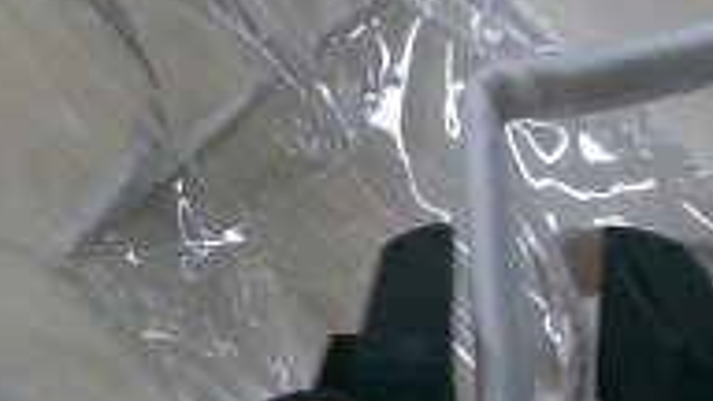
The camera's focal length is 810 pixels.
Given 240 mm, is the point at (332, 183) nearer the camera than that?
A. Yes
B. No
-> B.
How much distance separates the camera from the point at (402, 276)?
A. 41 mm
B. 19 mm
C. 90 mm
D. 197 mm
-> C.
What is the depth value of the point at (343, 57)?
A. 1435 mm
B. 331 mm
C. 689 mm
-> B.
